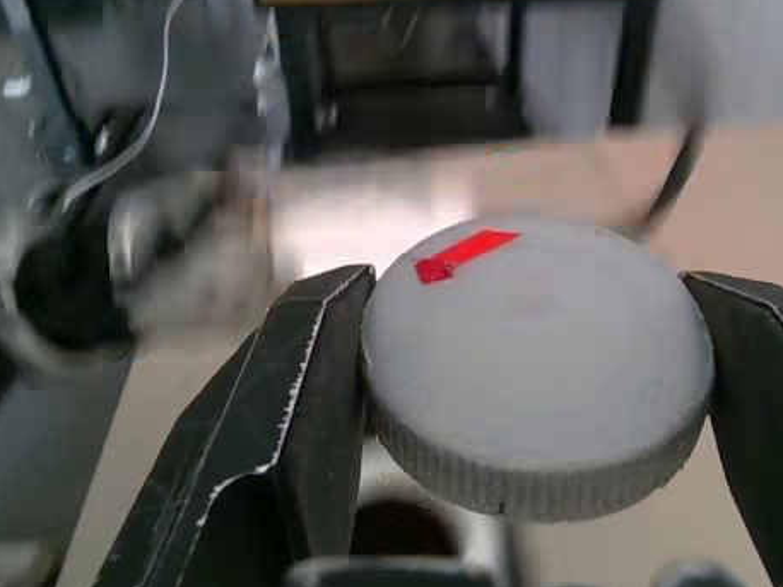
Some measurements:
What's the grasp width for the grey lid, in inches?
1.7 in.
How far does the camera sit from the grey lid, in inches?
3.3 in.
